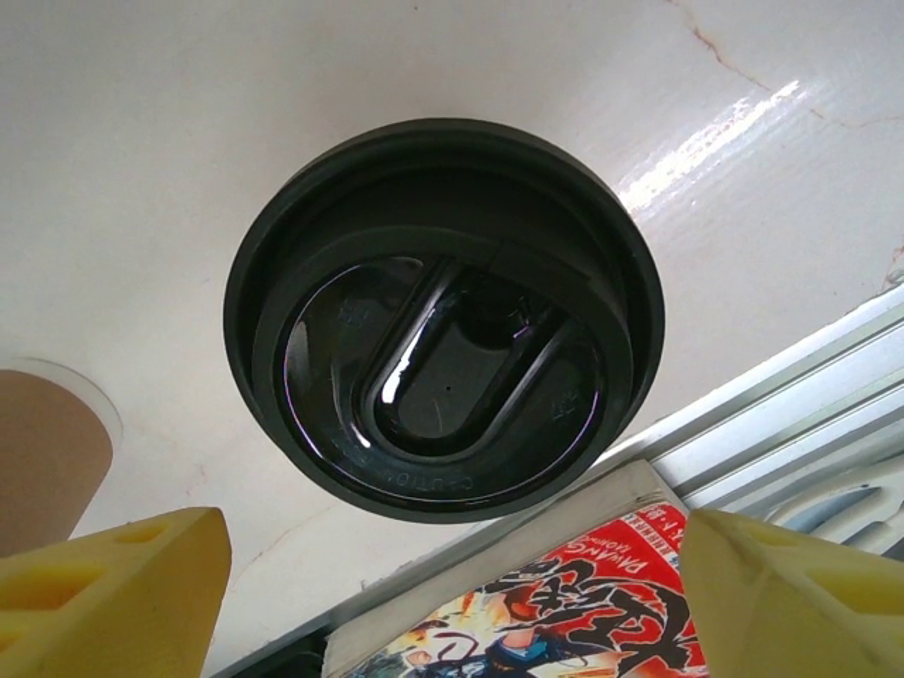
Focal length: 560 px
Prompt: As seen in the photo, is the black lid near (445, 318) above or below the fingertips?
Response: The black lid near (445, 318) appears above the fingertips in the photo.

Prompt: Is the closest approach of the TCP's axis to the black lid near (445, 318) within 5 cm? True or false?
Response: True.

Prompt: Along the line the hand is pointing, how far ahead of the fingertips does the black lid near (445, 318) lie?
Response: It's 0.017 m.

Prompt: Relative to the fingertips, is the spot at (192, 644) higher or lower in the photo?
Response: The spot at (192, 644) is lower in the photo.

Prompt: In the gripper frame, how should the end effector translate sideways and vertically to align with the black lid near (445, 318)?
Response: It's 0.002 m to the left and 0.033 m up in the gripper's frame.

